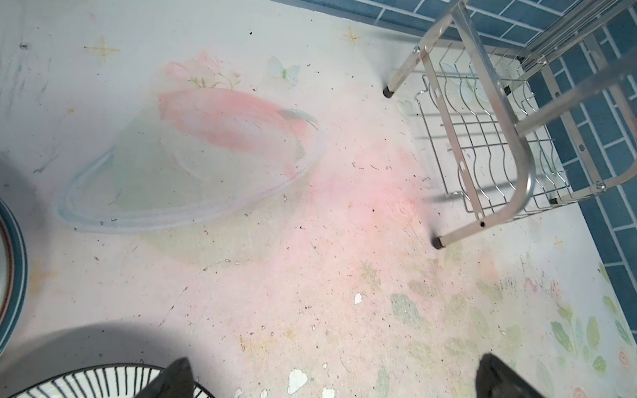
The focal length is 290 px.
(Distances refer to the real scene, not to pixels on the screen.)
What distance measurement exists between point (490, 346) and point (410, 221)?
0.185m

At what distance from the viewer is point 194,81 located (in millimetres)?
332

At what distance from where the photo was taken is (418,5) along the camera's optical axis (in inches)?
19.53

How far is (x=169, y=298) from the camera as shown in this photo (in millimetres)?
263

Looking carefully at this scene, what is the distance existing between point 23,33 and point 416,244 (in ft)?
1.516

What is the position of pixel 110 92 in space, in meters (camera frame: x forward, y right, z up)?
(0.298, -0.205, 0.099)

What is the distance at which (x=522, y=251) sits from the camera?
444 millimetres

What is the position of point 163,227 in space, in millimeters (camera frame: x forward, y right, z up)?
(279, -143, -25)

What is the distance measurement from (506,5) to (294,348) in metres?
0.659

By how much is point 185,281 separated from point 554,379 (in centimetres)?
50.1

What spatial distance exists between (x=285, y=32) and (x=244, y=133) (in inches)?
6.42

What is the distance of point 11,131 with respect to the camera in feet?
0.853

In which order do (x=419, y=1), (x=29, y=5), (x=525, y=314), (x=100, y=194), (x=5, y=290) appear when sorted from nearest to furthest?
(x=5, y=290) → (x=100, y=194) → (x=29, y=5) → (x=525, y=314) → (x=419, y=1)

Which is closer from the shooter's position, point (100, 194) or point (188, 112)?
point (100, 194)

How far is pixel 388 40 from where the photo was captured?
0.475 metres

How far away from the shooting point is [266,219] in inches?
12.39

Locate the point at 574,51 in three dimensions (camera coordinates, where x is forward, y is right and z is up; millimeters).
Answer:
(581, 546, 293)

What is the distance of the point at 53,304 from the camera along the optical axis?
0.236 m

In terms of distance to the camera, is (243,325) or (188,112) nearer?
(243,325)

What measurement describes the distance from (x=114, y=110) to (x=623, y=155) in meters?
0.822

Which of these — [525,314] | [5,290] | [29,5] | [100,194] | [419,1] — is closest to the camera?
[5,290]

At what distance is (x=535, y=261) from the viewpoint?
450 mm

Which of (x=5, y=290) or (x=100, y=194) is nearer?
(x=5, y=290)
